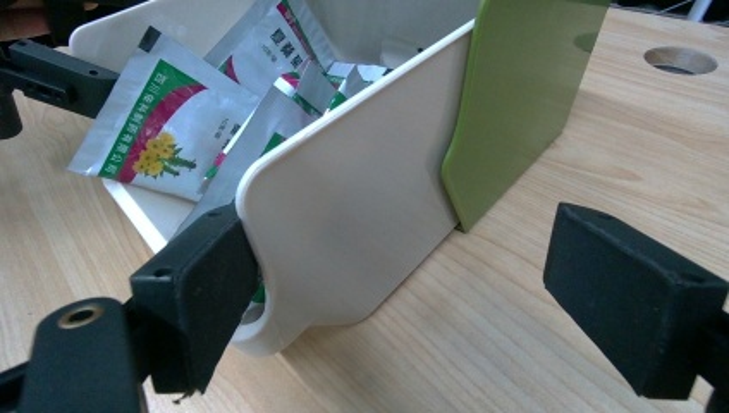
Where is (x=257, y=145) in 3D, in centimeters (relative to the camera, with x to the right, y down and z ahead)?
(-4.5, -2.6, 15.8)

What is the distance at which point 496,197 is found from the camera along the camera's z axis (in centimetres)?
21.0

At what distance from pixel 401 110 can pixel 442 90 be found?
0.112 feet

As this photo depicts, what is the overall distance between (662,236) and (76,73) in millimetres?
282

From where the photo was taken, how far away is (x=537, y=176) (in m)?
0.230

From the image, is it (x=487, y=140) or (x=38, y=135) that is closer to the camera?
(x=487, y=140)

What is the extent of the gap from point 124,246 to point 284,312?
16.5 cm

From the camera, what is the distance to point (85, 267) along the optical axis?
0.211 metres

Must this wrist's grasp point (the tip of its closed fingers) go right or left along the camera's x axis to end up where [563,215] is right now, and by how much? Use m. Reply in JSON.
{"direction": "right", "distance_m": 0.039}

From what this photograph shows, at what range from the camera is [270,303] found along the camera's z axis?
0.322 feet

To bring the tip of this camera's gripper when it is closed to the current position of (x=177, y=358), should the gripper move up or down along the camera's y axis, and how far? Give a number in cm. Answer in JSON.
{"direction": "down", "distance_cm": 2.0}

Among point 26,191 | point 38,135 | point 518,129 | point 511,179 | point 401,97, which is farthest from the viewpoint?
point 38,135

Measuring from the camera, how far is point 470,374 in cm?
15.5

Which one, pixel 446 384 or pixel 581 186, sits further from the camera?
pixel 581 186

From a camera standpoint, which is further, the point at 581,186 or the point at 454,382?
the point at 581,186

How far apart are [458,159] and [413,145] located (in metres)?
0.043

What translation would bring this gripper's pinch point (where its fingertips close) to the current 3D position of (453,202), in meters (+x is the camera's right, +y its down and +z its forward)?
(0.031, -0.008, 0.056)

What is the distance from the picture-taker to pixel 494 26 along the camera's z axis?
11.8 centimetres

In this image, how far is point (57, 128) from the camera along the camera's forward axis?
31.9cm

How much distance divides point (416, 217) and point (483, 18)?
2.97 inches

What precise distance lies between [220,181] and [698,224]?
0.782 feet

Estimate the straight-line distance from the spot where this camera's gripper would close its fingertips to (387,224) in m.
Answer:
0.020

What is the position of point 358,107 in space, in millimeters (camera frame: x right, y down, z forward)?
(-1, -22, 84)

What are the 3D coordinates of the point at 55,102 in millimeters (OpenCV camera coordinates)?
(-128, -43, 154)

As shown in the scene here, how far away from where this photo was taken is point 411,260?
0.175 metres

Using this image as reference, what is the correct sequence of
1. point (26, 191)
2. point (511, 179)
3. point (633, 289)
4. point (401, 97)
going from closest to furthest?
point (633, 289)
point (401, 97)
point (511, 179)
point (26, 191)

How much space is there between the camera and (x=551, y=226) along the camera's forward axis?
0.203 metres
